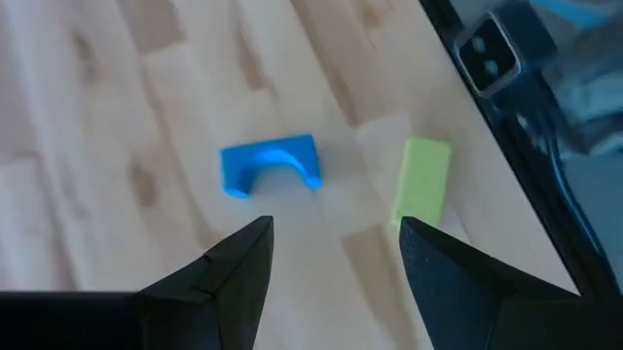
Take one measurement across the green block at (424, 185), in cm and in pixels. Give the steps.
Real size ~ 3.1 cm
Edge pixels: (398, 180), (445, 189)
Apparent size = sqrt((445 - 398)**2 + (189 - 180)**2) = 48 px
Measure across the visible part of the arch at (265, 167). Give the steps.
Real size ~ 6.3 cm
Edge pixels: (220, 174), (319, 160)
Apparent size = sqrt((319 - 220)**2 + (174 - 160)**2) = 100 px
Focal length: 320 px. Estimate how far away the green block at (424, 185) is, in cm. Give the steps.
Depth = focal length * real size / apparent size = 320 * 3.1 / 48 = 20.7 cm
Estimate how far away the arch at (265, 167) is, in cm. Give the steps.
Depth = focal length * real size / apparent size = 320 * 6.3 / 100 = 20.2 cm
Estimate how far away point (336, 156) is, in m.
0.23
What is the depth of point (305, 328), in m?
0.20
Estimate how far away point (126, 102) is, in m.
0.24
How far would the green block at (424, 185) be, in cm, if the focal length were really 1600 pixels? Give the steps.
Depth = focal length * real size / apparent size = 1600 * 3.1 / 48 = 103.3 cm
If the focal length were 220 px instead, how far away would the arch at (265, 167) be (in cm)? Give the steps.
Depth = focal length * real size / apparent size = 220 * 6.3 / 100 = 13.9 cm
